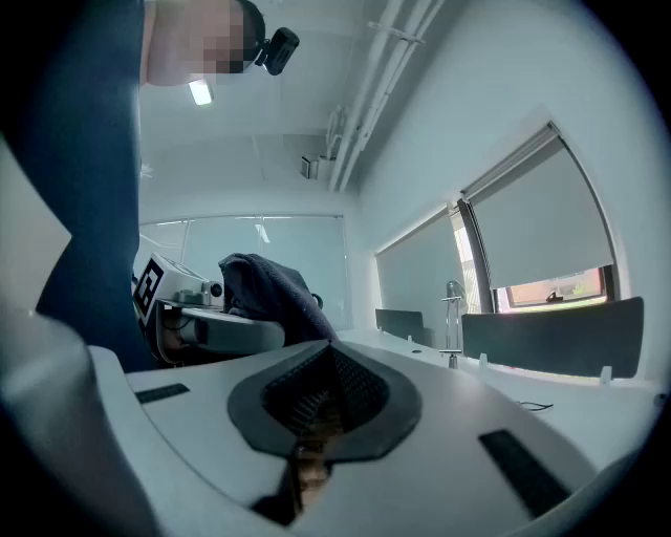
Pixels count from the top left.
**Question:** Depth-wise, the point at (384, 219) or the point at (244, 188): which comes first? Return JSON.
**Answer:** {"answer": "point at (384, 219)"}

**Question:** Say whether the point at (224, 144) is located less than 0.9 m from the camera that shot this. Return JSON.
**Answer:** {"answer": false}

**Question:** Can you tell how far the point at (199, 223) is from the camera (metres)? Return JSON.
**Answer:** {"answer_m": 1.98}

**Question:** How far is the point at (346, 215) from me, looking through this camera (metres)? Return JSON.
**Answer:** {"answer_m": 2.39}

**Question:** What's the depth of the point at (338, 284) in this frame (metres)? Return JSON.
**Answer:** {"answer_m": 2.16}

**Question:** Can you estimate how far the point at (384, 219) is from the point at (224, 144) (metres)? Return JSON.
**Answer:** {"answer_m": 3.15}

**Question:** Tell me the distance from the viewpoint to the point at (297, 178). (in metres) Return JSON.
**Answer:** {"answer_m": 2.37}

**Question:** How much is the distance from the point at (244, 188) to the point at (338, 284) (metres)? Return JSON.
**Answer:** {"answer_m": 2.11}

